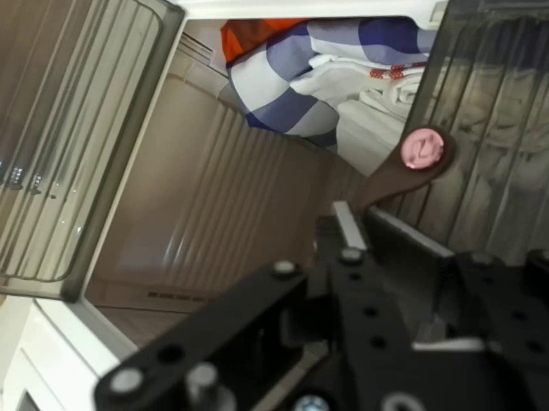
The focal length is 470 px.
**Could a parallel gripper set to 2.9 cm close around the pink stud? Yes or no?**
yes

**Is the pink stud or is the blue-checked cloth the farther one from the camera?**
the blue-checked cloth

